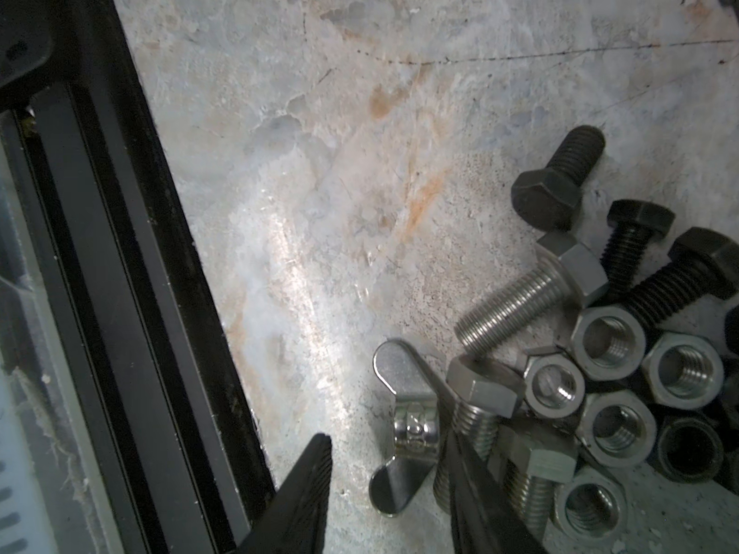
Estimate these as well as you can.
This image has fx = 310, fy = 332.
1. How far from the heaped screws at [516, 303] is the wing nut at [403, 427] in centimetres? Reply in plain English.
That's roughly 5.7 cm.
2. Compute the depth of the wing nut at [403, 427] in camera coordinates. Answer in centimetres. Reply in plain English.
The camera is 11.2 cm from the wing nut at [403, 427].
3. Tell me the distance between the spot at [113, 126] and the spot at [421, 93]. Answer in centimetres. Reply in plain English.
The distance is about 13.7 cm.
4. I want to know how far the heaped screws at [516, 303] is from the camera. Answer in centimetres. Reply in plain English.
The heaped screws at [516, 303] sit about 10.5 cm away.
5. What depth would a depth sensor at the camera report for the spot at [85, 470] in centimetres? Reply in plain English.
I'd say 14.1 cm.
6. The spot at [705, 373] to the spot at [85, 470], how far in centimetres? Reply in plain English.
24.4 cm or so.
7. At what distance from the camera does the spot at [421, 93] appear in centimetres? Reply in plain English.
The camera is 12.6 cm from the spot at [421, 93].
